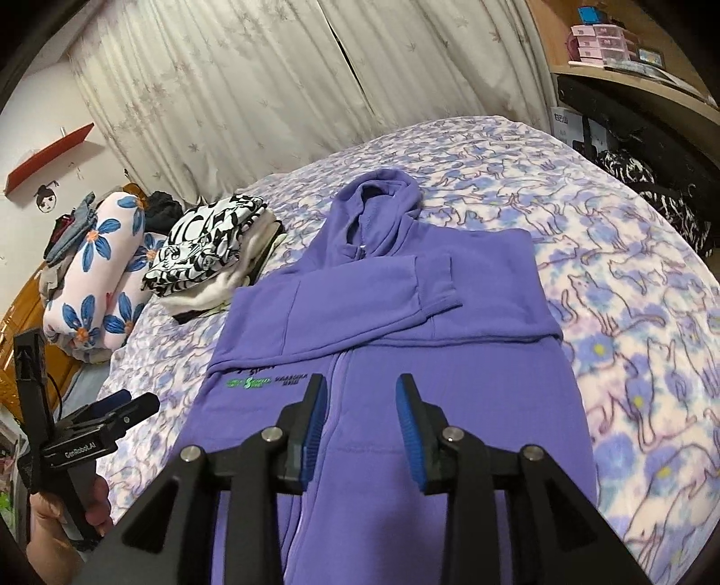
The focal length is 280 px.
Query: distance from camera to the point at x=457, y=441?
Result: about 74 mm
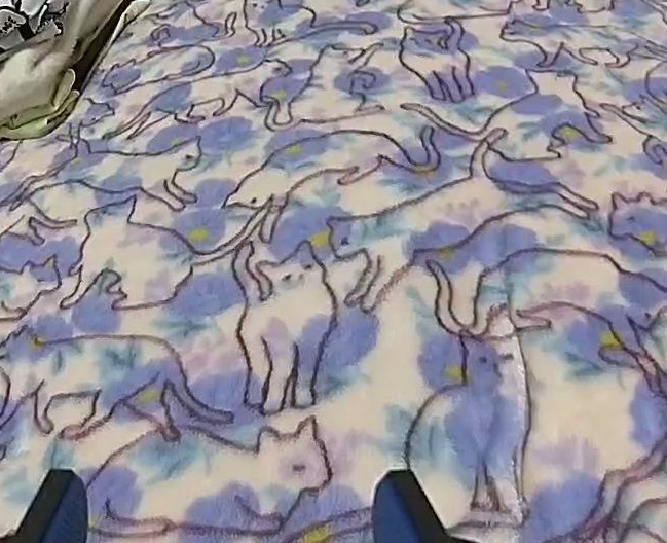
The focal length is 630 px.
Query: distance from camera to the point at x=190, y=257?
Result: about 369 mm
